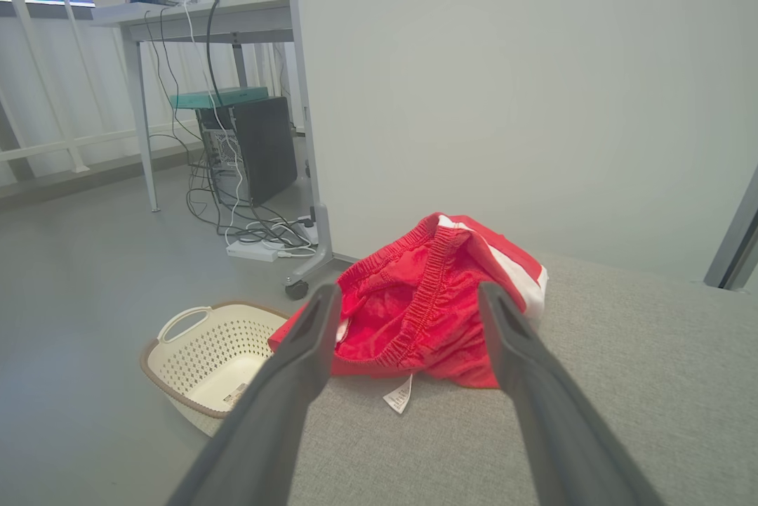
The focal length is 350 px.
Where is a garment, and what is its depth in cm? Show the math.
Pixel: (423, 301)
Opposite edges: (433, 376), (447, 215)
Size in the image = √((447 - 433)² + (376 - 215)²) = 162 px
True size ≈ 13.1 cm
Distance from the camera = focal length · true size / size in the image = 350 · 13.1 / 162 = 28.3 cm
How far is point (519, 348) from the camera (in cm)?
8.0
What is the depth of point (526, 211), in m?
0.786
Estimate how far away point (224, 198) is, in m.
1.676
